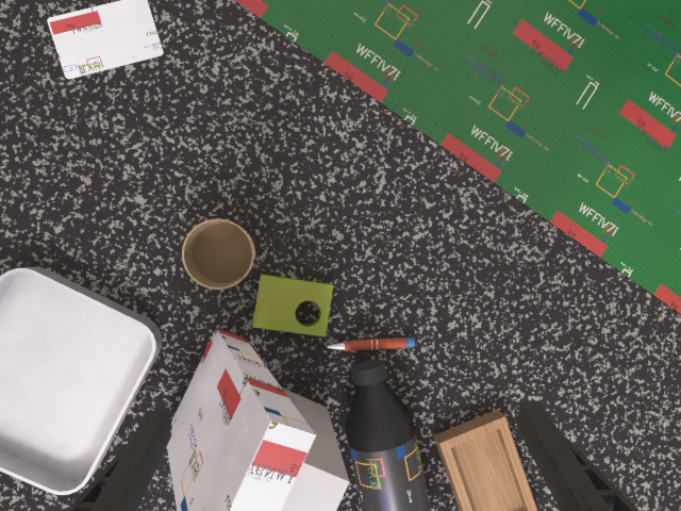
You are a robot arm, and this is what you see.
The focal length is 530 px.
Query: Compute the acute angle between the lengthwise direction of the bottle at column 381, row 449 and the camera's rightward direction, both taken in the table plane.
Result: around 79°
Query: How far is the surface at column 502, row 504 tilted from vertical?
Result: around 90°
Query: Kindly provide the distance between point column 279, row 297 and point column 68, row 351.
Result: around 7.4 inches
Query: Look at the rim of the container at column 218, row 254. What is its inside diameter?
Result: around 2.2 inches
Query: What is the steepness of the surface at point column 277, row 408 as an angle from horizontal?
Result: around 90°
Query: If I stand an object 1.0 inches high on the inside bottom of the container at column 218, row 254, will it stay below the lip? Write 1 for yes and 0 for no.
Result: 1
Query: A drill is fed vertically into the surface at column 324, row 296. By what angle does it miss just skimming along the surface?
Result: around 90°
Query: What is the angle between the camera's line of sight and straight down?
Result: around 7°
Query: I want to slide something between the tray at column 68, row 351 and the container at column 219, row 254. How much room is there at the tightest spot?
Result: around 2.3 inches
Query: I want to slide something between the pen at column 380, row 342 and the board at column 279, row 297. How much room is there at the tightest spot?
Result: around 0.4 inches
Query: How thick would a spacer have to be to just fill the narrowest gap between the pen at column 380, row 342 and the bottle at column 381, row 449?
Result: around 0.5 inches
